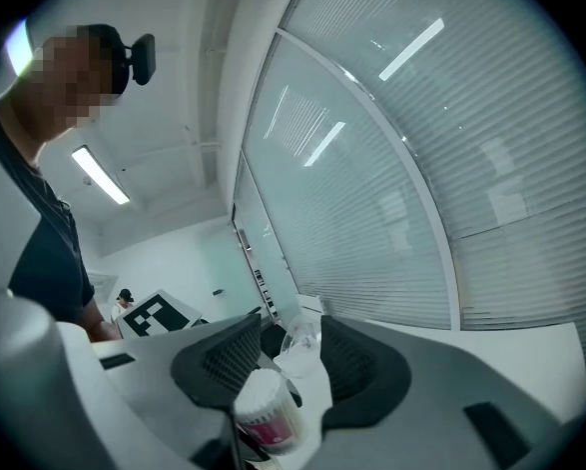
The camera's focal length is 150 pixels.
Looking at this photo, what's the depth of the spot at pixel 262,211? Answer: The distance from the camera to the spot at pixel 262,211 is 1.38 m.
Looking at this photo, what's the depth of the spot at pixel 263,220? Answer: The distance from the camera to the spot at pixel 263,220 is 1.42 m.
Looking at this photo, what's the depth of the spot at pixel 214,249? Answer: The distance from the camera to the spot at pixel 214,249 is 2.85 m.
